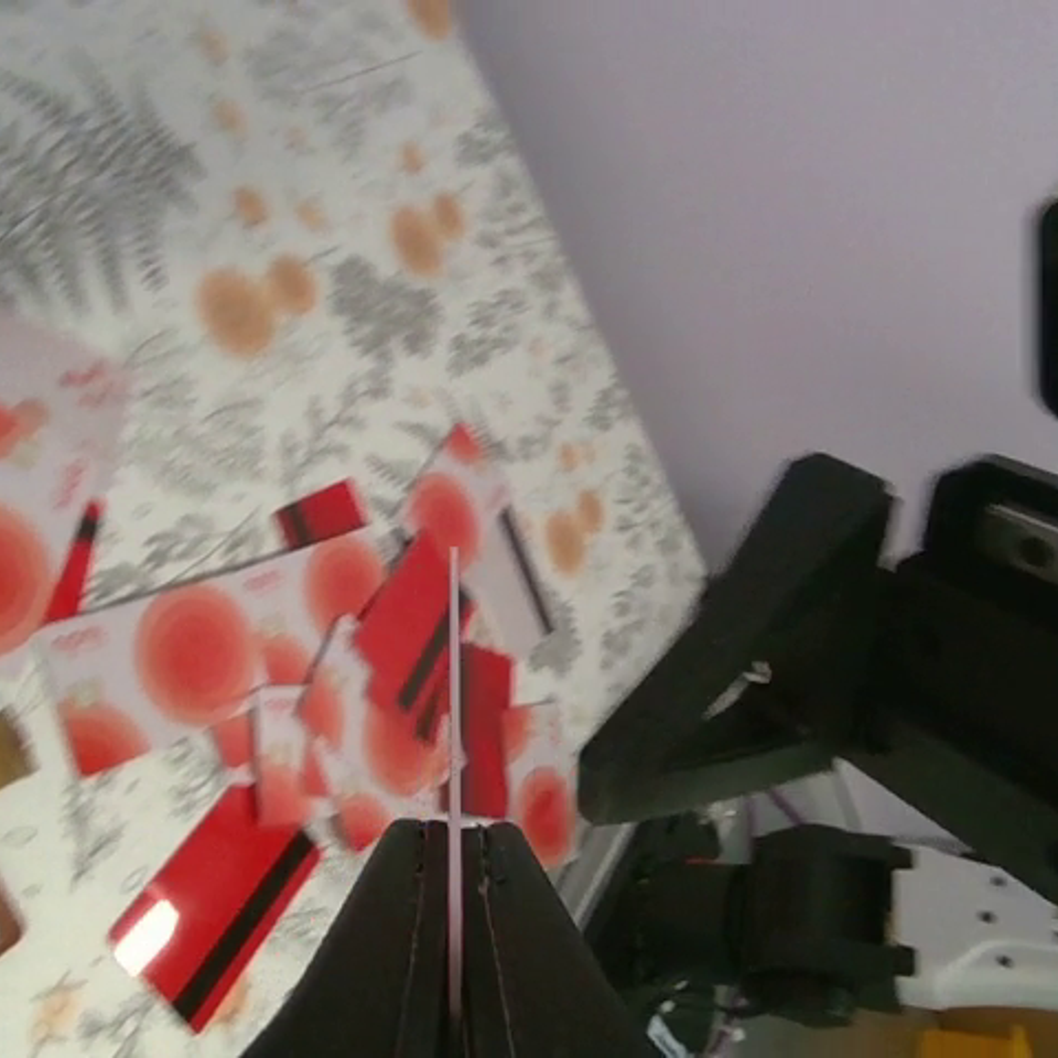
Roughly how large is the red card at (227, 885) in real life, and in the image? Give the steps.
Real span ≈ 7.0 cm
Opposite edges: (152, 986), (272, 828)
Span in pixels = √((272 - 152)² + (986 - 828)²) = 198 px
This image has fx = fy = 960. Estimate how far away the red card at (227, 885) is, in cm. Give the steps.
Distance = focal length × real span / span in pixels = 960 × 7.0 / 198 = 33.9 cm
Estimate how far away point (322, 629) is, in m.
0.415
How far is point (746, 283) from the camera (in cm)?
65.2
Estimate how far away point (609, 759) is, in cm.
15.0
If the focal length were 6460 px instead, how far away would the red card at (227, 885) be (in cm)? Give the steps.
Distance = focal length × real span / span in pixels = 6460 × 7.0 / 198 = 228.4 cm
